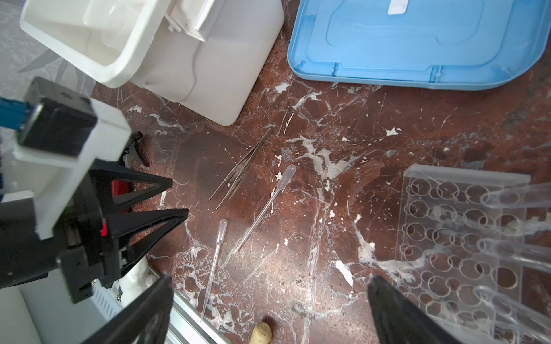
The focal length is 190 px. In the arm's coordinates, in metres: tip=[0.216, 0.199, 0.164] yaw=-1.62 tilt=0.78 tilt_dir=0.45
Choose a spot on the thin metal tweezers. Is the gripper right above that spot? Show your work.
Thin metal tweezers: pixel (253, 152)
Going straight down, the gripper lands at: (321, 242)
Gap right in the image ≈ -0.093 m
Gap up in the image ≈ 0.117 m
Image right, in the arm's axes = (cos(yaw), sin(yaw)) = (cos(-1.62), sin(-1.62)) = (-0.049, -0.999)
Image up, in the arm's axes = (-sin(yaw), cos(yaw)) = (0.999, -0.049)
Move = gap right × image right + gap up × image up = -0.093 × (-0.049, -0.999) + 0.117 × (0.999, -0.049) = (0.121, 0.087) m
Goal = tip + move = (0.216, 0.199) + (0.121, 0.087) = (0.337, 0.286) m
Length of the move = √(0.121² + 0.087²) = 0.149 m
Lined up (within 0.02 m)? 0.149 ≥ 0.02, so no
